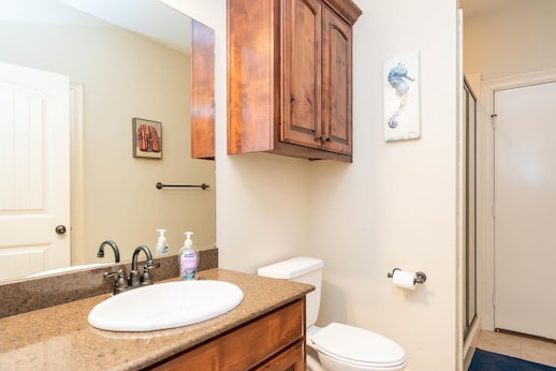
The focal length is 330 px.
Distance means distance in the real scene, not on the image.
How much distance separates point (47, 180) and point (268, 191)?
1079 mm

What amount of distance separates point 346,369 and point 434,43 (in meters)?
1.73

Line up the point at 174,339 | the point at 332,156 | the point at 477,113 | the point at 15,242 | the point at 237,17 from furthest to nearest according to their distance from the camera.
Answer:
the point at 477,113, the point at 332,156, the point at 237,17, the point at 15,242, the point at 174,339

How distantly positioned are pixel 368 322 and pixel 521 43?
2499 mm

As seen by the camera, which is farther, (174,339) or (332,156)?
(332,156)

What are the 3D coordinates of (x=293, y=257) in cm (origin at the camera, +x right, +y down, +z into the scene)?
(10, 46, 206)

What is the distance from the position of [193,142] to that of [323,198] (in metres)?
1.04

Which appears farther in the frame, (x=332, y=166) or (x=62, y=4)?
(x=332, y=166)

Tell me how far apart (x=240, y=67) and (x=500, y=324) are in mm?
2867

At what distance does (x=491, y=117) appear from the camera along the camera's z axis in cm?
273

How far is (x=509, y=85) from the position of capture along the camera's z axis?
2668 millimetres

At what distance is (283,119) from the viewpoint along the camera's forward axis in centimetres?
146

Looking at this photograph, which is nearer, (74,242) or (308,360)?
(74,242)

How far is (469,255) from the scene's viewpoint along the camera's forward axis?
7.70 feet

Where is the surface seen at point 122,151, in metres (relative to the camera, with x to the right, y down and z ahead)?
(-0.61, -0.13, 1.27)

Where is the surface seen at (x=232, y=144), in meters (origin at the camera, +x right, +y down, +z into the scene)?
(-0.22, -0.20, 1.56)

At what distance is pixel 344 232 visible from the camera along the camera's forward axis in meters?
2.12

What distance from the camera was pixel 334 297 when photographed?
2.17m

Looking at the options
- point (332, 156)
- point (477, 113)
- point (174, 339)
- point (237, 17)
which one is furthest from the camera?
point (477, 113)

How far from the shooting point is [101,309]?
2.96 ft

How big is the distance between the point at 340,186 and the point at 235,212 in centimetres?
81

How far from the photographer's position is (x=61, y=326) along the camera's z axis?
0.83 meters

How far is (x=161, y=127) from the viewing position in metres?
1.40
